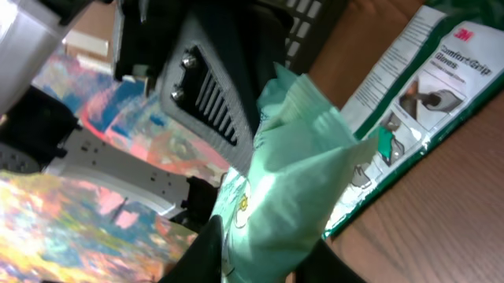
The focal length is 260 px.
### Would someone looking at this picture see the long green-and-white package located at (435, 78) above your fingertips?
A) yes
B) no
A

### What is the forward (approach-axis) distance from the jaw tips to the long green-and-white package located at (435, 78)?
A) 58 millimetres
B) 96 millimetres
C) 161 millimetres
C

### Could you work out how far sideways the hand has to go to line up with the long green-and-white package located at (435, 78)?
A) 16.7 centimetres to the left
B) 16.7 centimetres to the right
B

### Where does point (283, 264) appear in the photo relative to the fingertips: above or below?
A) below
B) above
A

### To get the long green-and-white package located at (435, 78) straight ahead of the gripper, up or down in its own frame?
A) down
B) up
B

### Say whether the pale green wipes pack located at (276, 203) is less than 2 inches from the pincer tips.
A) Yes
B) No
A

